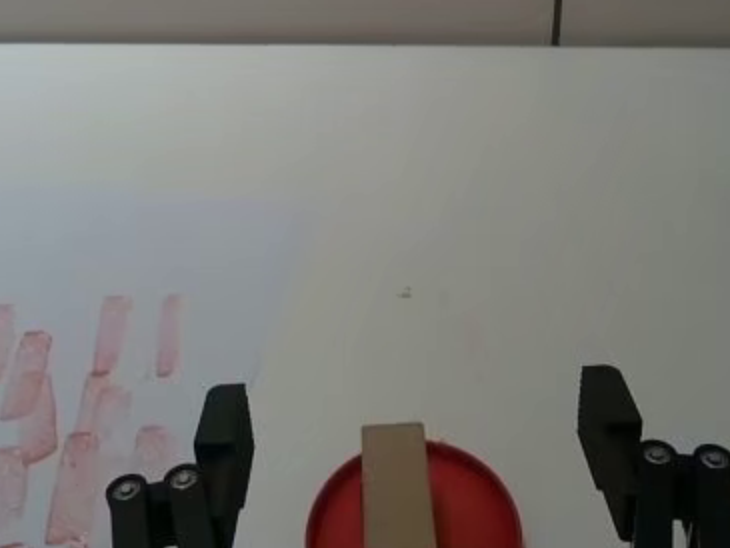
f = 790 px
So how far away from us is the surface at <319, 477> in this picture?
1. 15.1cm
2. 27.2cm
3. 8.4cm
2
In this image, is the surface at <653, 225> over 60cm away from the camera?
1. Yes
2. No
2
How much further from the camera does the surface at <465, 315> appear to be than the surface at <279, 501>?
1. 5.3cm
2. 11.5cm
1
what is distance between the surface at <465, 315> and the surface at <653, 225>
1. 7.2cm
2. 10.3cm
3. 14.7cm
2
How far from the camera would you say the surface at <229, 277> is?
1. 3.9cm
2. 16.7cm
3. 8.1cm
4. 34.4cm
4
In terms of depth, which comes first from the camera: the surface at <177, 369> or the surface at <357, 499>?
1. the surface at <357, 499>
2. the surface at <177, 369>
1
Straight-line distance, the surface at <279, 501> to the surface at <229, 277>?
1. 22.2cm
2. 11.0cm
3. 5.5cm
2
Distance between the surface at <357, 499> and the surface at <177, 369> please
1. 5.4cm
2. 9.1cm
2
